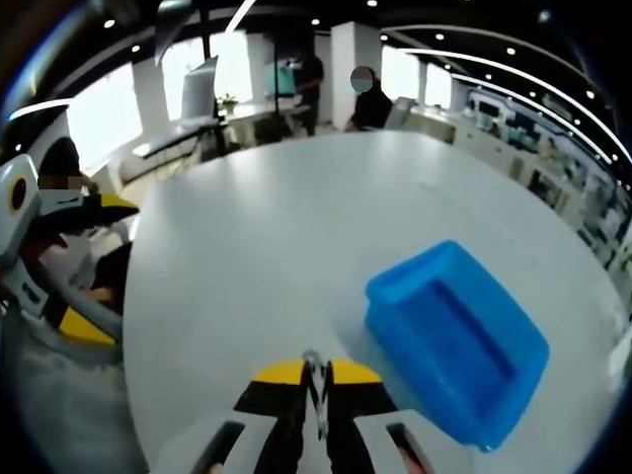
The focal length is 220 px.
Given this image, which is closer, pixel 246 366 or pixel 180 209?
pixel 246 366

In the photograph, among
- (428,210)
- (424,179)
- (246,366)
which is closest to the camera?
(246,366)

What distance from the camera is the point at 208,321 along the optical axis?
18.9 centimetres

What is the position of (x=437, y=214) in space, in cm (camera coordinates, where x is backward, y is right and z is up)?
(-33.3, 21.1, 4.3)

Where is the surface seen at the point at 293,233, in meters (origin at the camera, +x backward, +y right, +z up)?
(-0.294, -0.031, 0.005)

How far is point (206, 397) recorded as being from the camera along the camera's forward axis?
5.05 inches

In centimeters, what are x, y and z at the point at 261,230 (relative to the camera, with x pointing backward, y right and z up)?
(-30.2, -7.8, 1.0)

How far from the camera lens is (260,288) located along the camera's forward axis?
224 mm

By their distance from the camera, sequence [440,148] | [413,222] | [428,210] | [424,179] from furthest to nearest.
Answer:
[440,148], [424,179], [428,210], [413,222]

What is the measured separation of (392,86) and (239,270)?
513.7cm

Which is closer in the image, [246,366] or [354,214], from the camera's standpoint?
[246,366]

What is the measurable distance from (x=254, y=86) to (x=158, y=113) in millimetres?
1826

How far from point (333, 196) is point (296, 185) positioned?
0.083 meters

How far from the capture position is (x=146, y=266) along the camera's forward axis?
0.248m

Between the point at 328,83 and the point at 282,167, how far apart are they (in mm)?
4157

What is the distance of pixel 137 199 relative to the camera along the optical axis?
85.12 inches

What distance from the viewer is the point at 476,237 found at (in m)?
0.286

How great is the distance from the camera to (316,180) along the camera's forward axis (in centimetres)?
42.3

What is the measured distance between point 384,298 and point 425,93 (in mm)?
6044

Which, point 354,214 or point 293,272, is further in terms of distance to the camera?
point 354,214

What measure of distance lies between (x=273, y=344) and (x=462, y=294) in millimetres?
202

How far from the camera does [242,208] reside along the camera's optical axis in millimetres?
353

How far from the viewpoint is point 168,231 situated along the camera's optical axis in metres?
0.313
